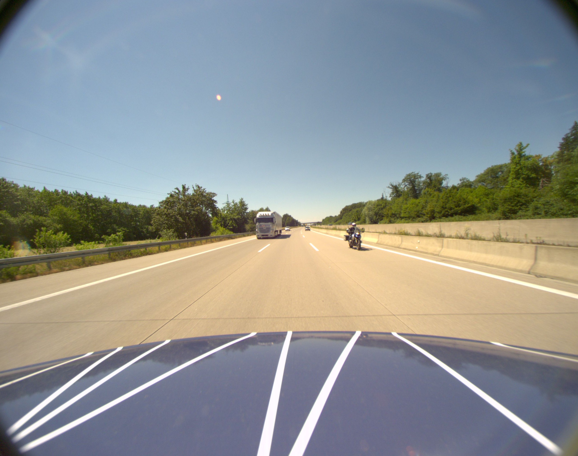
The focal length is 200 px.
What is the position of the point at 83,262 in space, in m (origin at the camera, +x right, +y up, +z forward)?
(-9.52, -1.48, 9.37)

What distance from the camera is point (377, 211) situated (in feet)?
247

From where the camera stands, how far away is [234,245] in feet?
66.0

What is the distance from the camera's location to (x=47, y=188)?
67157mm

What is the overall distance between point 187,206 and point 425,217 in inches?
1969

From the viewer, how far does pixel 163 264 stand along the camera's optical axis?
973 cm

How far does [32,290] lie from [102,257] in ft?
18.3

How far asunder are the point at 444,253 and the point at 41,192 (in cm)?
10387

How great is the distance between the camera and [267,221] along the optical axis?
98.2ft

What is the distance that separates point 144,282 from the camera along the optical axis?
260 inches

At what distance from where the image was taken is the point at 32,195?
6113 cm

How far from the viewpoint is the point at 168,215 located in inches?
1032

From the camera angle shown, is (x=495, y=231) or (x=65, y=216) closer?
(x=495, y=231)

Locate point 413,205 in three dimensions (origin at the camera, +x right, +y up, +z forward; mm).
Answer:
(32455, 6447, 53294)

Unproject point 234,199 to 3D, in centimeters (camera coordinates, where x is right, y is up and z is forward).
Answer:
(-1395, 784, 5099)

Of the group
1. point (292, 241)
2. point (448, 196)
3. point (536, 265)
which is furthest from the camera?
point (448, 196)

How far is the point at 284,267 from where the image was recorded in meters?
8.45

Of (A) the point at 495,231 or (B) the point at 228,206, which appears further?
(B) the point at 228,206

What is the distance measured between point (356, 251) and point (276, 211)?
1920 centimetres

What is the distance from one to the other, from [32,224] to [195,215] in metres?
58.5

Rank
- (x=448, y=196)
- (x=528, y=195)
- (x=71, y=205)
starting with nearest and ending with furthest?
(x=528, y=195) → (x=448, y=196) → (x=71, y=205)

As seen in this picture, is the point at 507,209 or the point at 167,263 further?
the point at 507,209

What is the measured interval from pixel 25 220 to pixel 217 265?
252 ft
